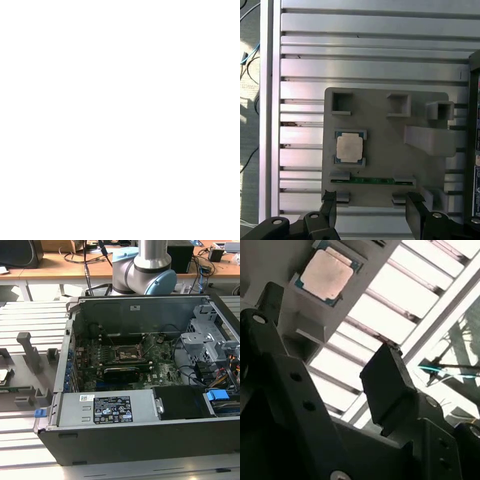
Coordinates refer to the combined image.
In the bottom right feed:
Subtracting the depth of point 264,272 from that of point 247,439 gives -9.7 in.
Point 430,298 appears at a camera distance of 14.5 in.
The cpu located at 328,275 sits 12.4 in from the camera.
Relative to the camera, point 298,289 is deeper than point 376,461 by 9.2 in.
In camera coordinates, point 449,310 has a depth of 14.9 in.
